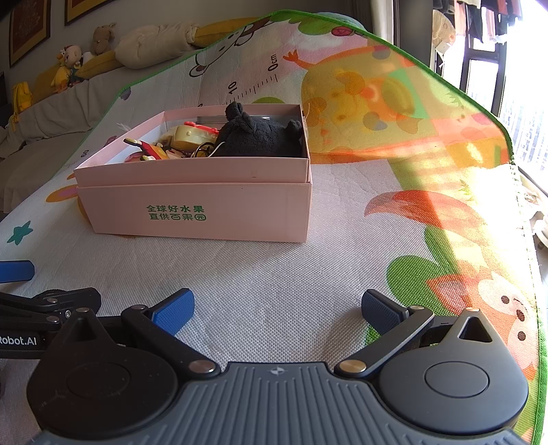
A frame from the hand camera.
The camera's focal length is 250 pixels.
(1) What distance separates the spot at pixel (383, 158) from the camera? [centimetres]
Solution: Estimated at 31.9 centimetres.
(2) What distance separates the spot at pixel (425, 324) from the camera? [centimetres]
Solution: Estimated at 7.1 centimetres.
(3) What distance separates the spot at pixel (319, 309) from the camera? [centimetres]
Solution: Estimated at 14.7 centimetres.
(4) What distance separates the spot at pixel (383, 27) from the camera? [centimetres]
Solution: Estimated at 52.3 centimetres.
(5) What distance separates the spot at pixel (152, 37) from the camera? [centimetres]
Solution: Estimated at 78.2 centimetres.
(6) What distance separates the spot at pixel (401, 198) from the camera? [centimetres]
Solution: Estimated at 24.5 centimetres.
